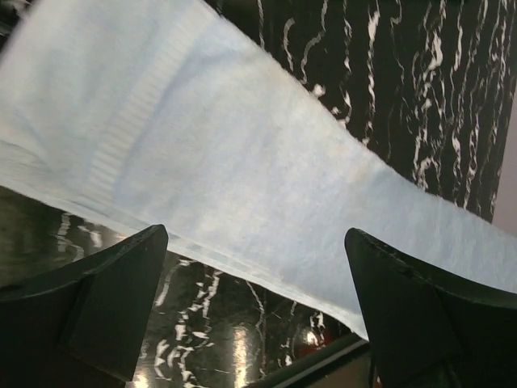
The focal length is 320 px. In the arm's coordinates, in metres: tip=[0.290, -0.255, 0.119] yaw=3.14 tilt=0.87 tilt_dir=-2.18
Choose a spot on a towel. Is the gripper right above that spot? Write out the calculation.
Towel: at (146, 115)
Going straight down, the gripper lands at: (175, 199)
Error right in the image ≈ -0.019 m
Error up in the image ≈ 0.061 m
Image right, in the arm's axes = (cos(yaw), sin(yaw)) = (cos(3.14), sin(3.14)) = (-1.000, 0.002)
Image up, in the arm's axes = (-sin(yaw), cos(yaw)) = (-0.002, -1.000)
Move = error right × image right + error up × image up = -0.019 × (-1.000, 0.002) + 0.061 × (-0.002, -1.000) = (0.019, -0.061) m
New position = tip + move = (0.290, -0.255) + (0.019, -0.061) = (0.309, -0.316) m
Length of the move = √(0.019² + (-0.061)²) = 0.064 m
Lined up (within 0.02 m)? 0.064 ≥ 0.02, so no
